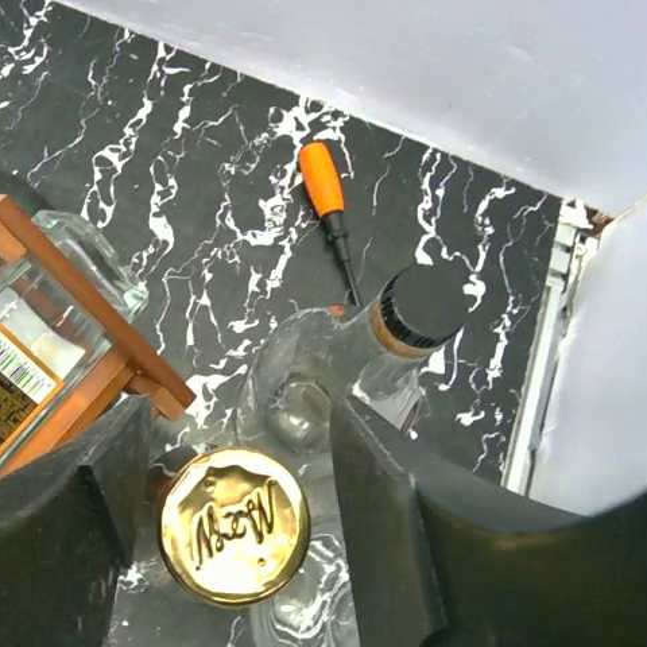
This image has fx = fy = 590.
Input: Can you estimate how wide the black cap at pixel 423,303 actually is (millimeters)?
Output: Roughly 29 mm
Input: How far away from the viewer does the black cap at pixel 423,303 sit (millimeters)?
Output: Roughly 196 mm
